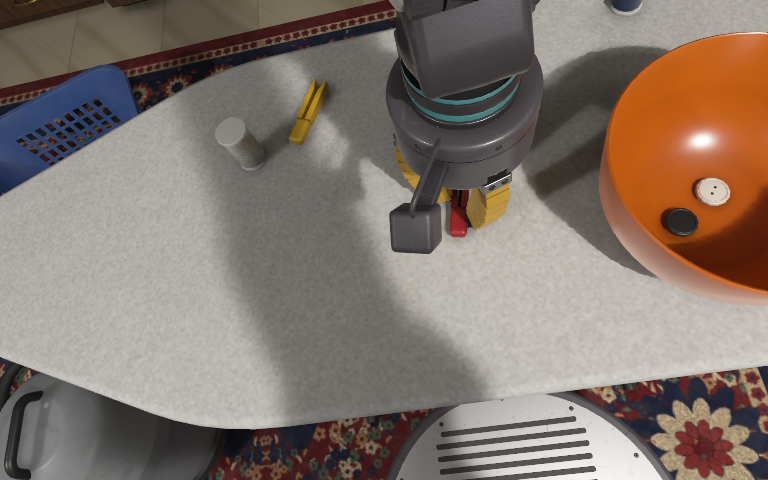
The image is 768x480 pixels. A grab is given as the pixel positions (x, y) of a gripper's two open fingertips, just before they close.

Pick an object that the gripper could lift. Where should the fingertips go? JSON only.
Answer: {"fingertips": [[293, 111], [326, 118]]}

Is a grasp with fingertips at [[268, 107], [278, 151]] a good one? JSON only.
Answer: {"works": false, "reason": "slips"}

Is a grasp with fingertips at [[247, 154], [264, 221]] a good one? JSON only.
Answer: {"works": false, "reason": "finger_hits_object"}

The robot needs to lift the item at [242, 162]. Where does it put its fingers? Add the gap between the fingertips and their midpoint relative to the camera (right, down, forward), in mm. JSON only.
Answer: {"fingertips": [[224, 166], [266, 132]], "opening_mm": 51, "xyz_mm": [-131, -86, 442]}

